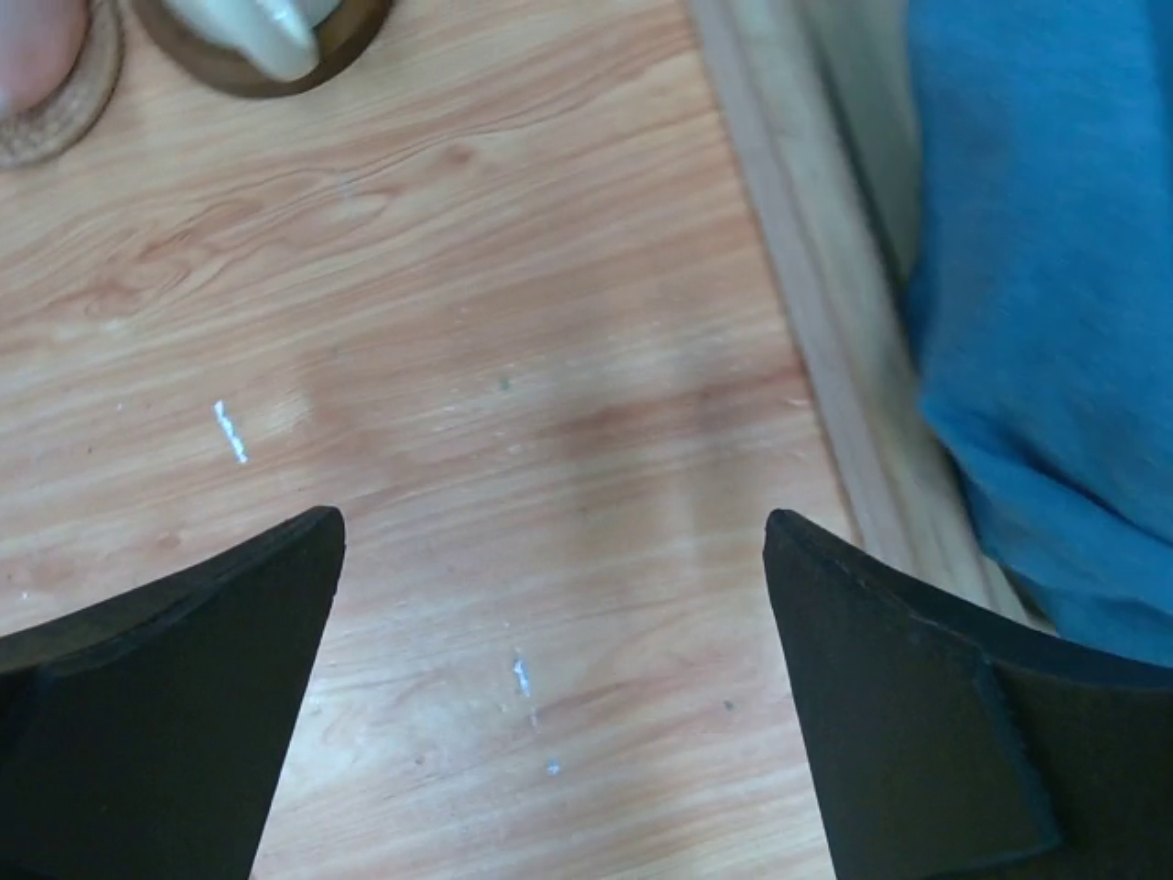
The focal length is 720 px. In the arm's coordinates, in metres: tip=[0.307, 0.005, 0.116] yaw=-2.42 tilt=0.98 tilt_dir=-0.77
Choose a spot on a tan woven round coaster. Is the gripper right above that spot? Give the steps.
Tan woven round coaster: pixel (33, 136)
Spot straight below the gripper: (596, 522)
Gap right in the picture ≈ -0.226 m
Gap up in the picture ≈ 0.152 m
Picture right, in the arm's axes = (cos(yaw), sin(yaw)) = (cos(-2.42), sin(-2.42)) = (-0.751, -0.661)
Picture up, in the arm's axes = (-sin(yaw), cos(yaw)) = (0.661, -0.751)
Move = gap right * picture right + gap up * picture up = -0.226 * (-0.751, -0.661) + 0.152 * (0.661, -0.751) = (0.270, 0.035) m
Goal = tip + move = (0.307, 0.005) + (0.270, 0.035) = (0.577, 0.040) m
Length of the move = sqrt(0.270^2 + 0.035^2) = 0.272 m
Lined up (within 0.02 m)? 0.272 >= 0.02, so no
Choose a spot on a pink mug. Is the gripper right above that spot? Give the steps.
Pink mug: pixel (43, 32)
Spot straight below the gripper: (596, 522)
Gap right in the picture ≈ -0.207 m
Gap up in the picture ≈ 0.182 m
Picture right, in the arm's axes = (cos(yaw), sin(yaw)) = (cos(-2.42), sin(-2.42)) = (-0.751, -0.661)
Picture up, in the arm's axes = (-sin(yaw), cos(yaw)) = (0.661, -0.751)
Move = gap right * picture right + gap up * picture up = -0.207 * (-0.751, -0.661) + 0.182 * (0.661, -0.751) = (0.276, 0.000) m
Goal = tip + move = (0.307, 0.005) + (0.276, 0.000) = (0.583, 0.005) m
Length of the move = sqrt(0.276^2 + 0.000^2) = 0.276 m
Lined up (within 0.02 m)? 0.276 >= 0.02, so no
